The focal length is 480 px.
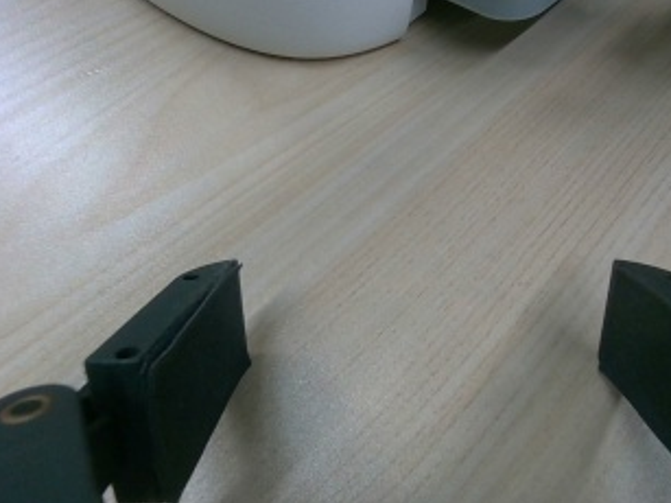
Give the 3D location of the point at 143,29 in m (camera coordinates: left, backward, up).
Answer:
(0.066, -0.172, 0.077)

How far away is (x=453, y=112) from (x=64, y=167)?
0.372 feet

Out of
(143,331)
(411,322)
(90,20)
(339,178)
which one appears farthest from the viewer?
(90,20)

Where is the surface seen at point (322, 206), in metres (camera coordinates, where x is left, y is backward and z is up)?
(0.003, -0.128, 0.012)

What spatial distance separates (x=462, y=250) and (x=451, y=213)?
1.1 cm

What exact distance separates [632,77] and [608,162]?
0.04 m

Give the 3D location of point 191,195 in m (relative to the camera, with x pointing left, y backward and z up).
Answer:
(0.039, -0.133, 0.015)

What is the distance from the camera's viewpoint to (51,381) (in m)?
0.11

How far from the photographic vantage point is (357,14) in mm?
144

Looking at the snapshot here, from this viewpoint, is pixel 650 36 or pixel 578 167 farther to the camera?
pixel 650 36

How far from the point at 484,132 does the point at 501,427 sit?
0.08 metres

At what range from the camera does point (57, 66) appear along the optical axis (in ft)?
0.54

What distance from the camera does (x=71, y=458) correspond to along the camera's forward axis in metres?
0.05

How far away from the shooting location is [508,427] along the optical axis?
9.5cm

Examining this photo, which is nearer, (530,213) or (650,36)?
(530,213)

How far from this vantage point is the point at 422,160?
0.13 m

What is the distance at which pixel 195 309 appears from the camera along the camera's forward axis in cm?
7.5

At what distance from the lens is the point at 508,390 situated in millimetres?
99

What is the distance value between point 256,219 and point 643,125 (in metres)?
0.12

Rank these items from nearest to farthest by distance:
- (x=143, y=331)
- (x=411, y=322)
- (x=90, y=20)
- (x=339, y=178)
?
(x=143, y=331) < (x=411, y=322) < (x=339, y=178) < (x=90, y=20)

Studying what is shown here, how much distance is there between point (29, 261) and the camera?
127 mm

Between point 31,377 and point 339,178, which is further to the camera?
point 339,178

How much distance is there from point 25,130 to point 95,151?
25 millimetres
